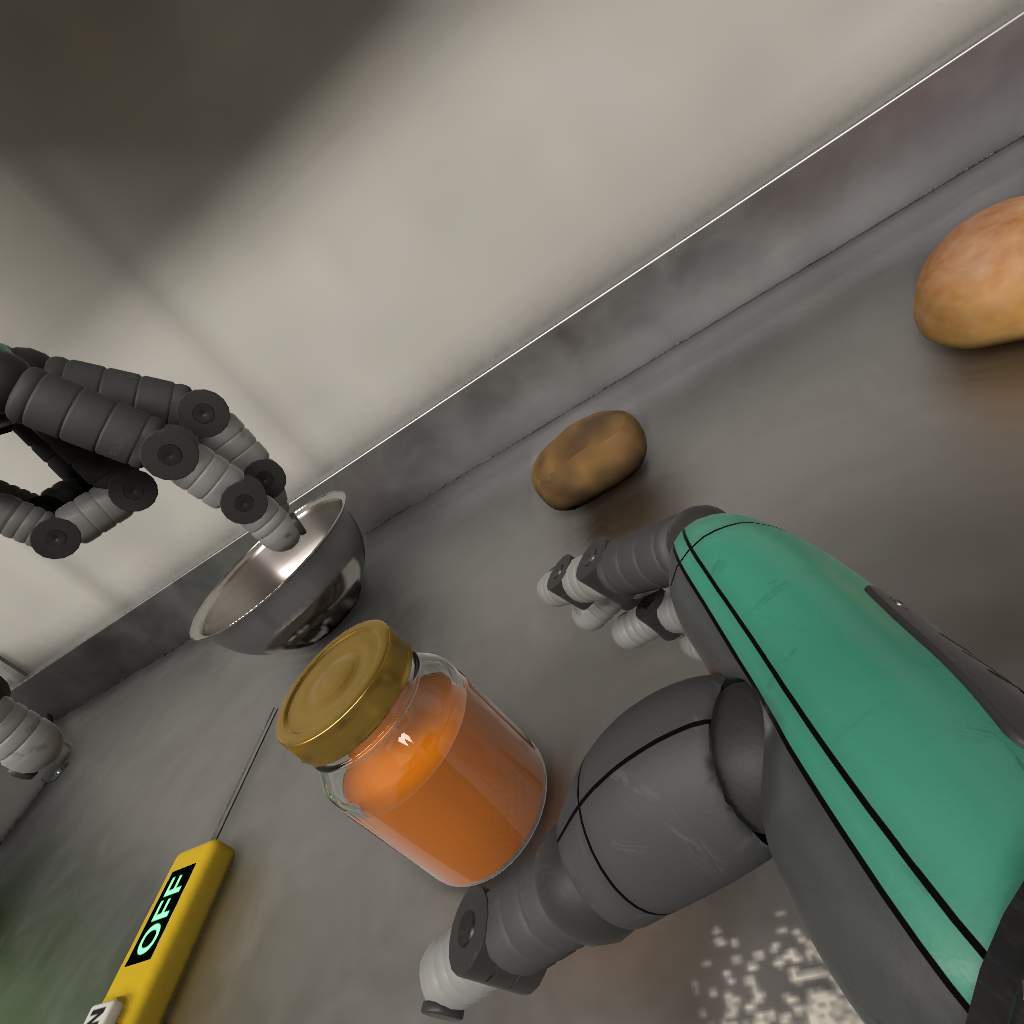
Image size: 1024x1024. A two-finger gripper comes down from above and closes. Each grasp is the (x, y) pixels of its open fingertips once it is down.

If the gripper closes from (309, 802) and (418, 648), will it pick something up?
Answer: Yes

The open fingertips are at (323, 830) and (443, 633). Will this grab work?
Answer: Yes

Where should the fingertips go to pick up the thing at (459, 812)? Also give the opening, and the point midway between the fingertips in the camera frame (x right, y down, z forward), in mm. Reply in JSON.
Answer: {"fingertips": [[307, 821], [454, 637]], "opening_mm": 90, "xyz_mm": [-52, 87, 247]}

